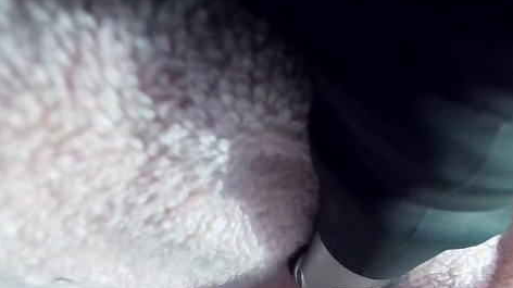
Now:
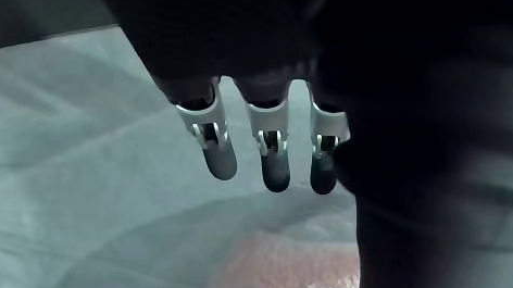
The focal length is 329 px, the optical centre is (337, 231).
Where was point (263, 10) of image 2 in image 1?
moved
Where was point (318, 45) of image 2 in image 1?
on the gripper
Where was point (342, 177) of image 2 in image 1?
on the gripper
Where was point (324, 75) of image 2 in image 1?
on the gripper
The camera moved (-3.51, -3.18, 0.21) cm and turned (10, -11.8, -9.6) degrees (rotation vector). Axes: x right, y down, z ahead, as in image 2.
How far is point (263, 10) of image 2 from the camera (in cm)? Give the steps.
In image 1: it moved, so can't triangulate
Depth ~ 6.2 cm
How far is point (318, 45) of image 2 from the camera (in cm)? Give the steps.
In image 1: it moves with the camera, so can't triangulate
Depth ~ 6.2 cm
